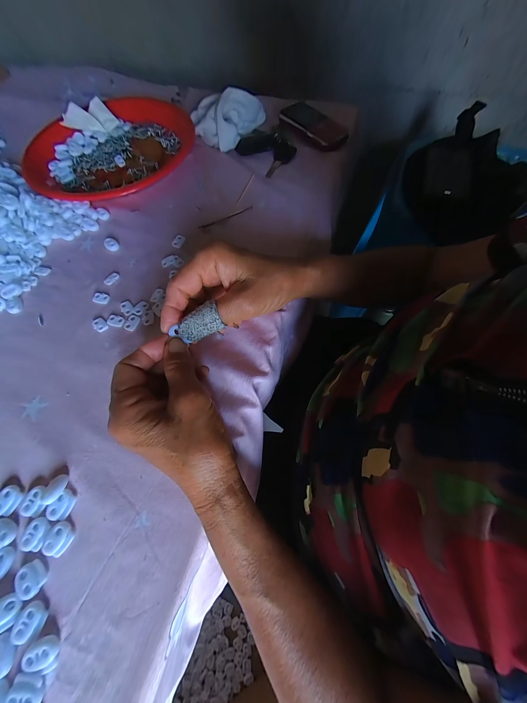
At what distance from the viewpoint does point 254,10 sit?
0.496m

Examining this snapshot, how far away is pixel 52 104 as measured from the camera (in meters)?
0.468

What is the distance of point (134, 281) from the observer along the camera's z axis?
0.943 ft

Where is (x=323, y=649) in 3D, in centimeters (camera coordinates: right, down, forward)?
(3.8, 18.8, 15.0)

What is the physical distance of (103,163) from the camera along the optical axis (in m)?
0.372

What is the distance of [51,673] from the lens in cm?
16.0

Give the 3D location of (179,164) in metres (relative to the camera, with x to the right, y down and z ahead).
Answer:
(-0.131, -0.290, 0.369)

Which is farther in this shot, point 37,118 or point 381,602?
point 37,118

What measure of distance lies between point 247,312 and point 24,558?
0.846ft

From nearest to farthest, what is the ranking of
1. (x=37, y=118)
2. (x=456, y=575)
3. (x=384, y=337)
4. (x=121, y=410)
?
1. (x=456, y=575)
2. (x=121, y=410)
3. (x=384, y=337)
4. (x=37, y=118)

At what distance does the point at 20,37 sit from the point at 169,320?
1.169 metres

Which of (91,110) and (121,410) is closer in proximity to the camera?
(121,410)

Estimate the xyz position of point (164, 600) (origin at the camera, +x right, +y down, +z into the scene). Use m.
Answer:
(-0.072, 0.181, 0.173)

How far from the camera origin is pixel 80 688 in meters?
0.158

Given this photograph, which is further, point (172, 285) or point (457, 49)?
point (457, 49)

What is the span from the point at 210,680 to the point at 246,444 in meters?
0.692

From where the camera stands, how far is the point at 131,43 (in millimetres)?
690

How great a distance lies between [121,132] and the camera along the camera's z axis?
1.305 ft

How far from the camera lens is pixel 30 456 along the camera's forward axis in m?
0.215

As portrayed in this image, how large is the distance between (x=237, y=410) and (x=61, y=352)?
0.659ft

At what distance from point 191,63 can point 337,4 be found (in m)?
0.445

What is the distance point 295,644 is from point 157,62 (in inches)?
50.23

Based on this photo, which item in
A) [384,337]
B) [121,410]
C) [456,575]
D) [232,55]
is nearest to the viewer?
[456,575]
